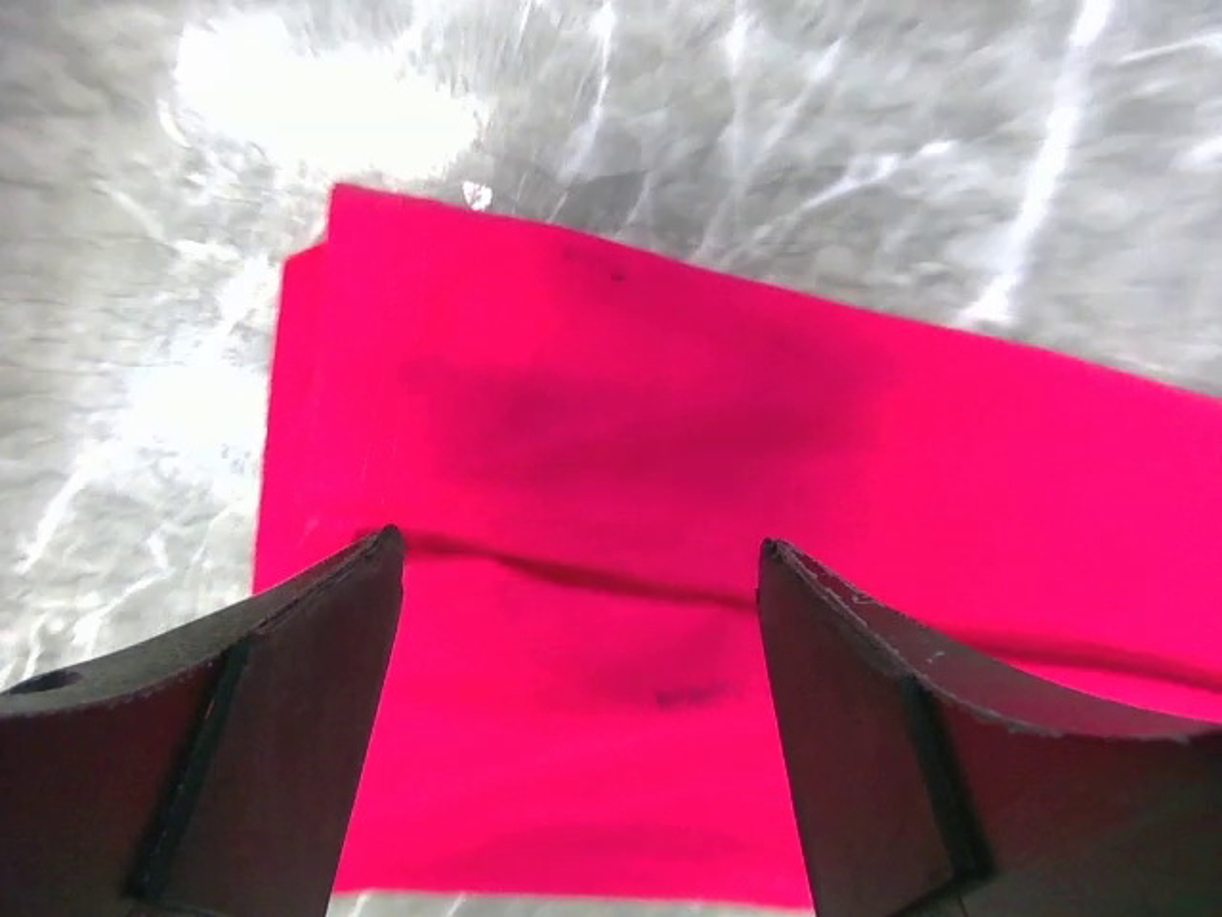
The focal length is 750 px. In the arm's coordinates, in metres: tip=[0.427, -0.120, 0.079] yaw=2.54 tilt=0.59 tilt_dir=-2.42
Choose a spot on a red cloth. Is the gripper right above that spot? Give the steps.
Red cloth: at (583, 419)
Spot straight below the gripper: (552, 458)
Gap right in the image ~ 0.008 m
Gap up in the image ~ 0.011 m
Image right, in the arm's axes = (cos(yaw), sin(yaw)) = (cos(2.54), sin(2.54)) = (-0.824, 0.566)
Image up, in the arm's axes = (-sin(yaw), cos(yaw)) = (-0.566, -0.824)
Move = gap right * image right + gap up * image up = 0.008 * (-0.824, 0.566) + 0.011 * (-0.566, -0.824) = (-0.013, -0.005) m
Goal = tip + move = (0.427, -0.120) + (-0.013, -0.005) = (0.414, -0.125) m
Length of the move = sqrt((-0.013)**2 + (-0.005)**2) = 0.014 m
Lined up (within 0.02 m)? 0.014 < 0.02, so yes
